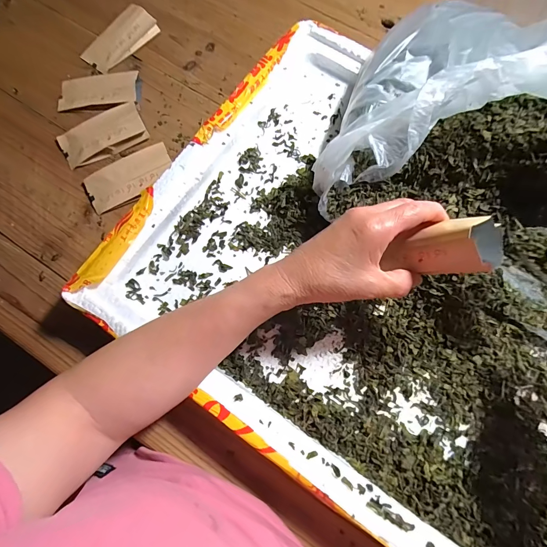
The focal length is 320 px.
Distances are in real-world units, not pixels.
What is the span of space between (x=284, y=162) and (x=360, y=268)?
20.1cm

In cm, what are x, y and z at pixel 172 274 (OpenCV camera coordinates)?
(-11.3, 0.1, 35.4)

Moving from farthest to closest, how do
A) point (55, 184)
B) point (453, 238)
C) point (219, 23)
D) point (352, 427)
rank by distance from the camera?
point (219, 23), point (55, 184), point (352, 427), point (453, 238)

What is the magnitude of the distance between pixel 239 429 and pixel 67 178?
1.190 ft

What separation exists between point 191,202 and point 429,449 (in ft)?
1.159

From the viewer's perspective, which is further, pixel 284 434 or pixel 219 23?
pixel 219 23

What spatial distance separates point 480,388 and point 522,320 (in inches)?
3.31

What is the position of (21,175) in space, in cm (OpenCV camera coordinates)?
(-32.1, -12.5, 39.7)

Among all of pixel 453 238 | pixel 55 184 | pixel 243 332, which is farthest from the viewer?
pixel 55 184

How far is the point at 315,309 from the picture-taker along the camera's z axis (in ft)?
1.136

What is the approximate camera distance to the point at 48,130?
0.406 m

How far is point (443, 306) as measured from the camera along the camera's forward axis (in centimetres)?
33.3

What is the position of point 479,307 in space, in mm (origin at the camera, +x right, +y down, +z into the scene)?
(215, 36, 345)

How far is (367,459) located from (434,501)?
0.201ft

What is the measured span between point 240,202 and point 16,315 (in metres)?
0.280

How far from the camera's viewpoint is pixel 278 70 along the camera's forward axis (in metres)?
0.400

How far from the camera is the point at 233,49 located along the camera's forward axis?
46.6cm

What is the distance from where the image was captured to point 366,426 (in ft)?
1.040

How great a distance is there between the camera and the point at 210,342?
264 mm

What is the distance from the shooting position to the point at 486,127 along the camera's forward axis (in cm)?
32.5

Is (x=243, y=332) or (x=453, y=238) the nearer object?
(x=453, y=238)

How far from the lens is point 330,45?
41.2cm

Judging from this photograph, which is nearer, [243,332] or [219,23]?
[243,332]
